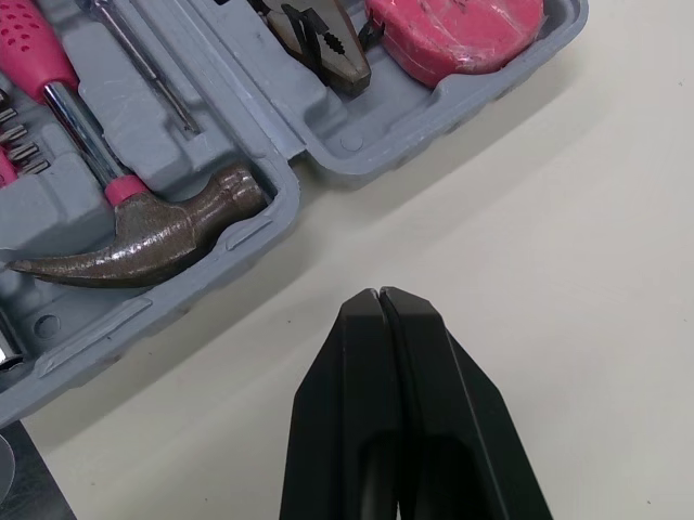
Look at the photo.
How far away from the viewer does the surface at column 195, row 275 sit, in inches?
5.0 in
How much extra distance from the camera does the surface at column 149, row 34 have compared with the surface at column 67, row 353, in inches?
1.1 in
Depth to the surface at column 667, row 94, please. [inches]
6.3 in
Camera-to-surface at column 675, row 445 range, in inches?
5.2 in
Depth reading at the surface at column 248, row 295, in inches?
5.5 in
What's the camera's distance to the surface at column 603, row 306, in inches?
5.6 in
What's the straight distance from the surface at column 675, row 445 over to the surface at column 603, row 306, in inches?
1.8 in
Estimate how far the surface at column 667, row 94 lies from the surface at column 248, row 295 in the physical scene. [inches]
6.8 in
